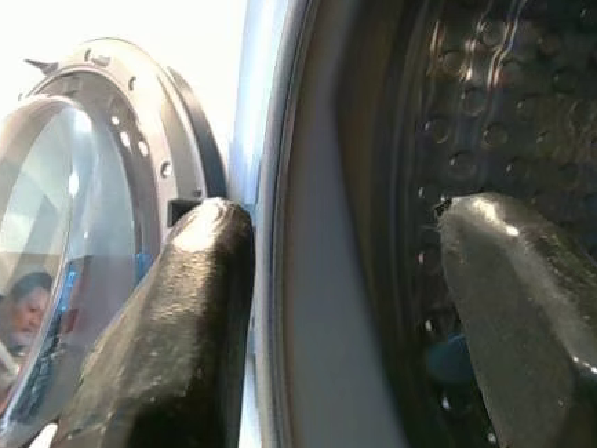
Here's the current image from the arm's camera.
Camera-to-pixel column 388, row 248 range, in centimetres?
Close to 38.7 cm.
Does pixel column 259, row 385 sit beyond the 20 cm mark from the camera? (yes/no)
yes
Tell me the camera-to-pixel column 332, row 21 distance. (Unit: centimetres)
29.3 cm.
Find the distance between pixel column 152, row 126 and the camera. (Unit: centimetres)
Approximately 39.6 cm.
